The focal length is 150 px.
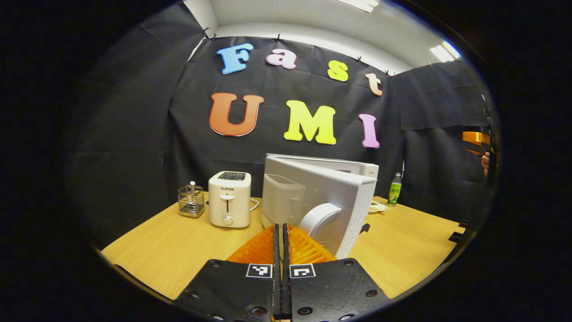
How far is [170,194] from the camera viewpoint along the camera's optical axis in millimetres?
676

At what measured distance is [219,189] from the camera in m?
0.347

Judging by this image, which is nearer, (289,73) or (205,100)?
(205,100)

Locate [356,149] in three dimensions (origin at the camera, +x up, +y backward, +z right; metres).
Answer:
(0.089, -0.929, 0.484)

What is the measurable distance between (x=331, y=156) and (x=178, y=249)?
912 mm

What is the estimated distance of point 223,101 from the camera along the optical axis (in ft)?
2.463

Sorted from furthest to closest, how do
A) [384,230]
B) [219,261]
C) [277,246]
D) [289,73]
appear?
[289,73], [384,230], [277,246], [219,261]

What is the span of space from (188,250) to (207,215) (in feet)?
0.670

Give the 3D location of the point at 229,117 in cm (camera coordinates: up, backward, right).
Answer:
(28.4, -76.7, -32.1)

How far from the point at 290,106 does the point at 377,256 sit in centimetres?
92.2

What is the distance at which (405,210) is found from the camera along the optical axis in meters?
0.534

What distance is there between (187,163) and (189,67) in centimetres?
75.6

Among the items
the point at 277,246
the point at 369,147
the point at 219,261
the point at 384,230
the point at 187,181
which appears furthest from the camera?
the point at 369,147

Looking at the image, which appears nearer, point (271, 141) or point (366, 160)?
point (271, 141)

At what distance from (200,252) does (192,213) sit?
18.6cm

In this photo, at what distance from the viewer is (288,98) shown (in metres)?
0.855

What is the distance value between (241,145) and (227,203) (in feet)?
1.655

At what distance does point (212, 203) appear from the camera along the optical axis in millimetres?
349

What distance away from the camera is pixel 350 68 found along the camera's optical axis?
953mm

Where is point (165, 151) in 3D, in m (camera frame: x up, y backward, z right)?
(0.067, -0.639, -0.695)

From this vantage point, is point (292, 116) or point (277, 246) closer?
point (277, 246)

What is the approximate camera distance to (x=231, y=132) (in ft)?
2.526

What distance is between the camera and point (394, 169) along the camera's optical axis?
99.5cm
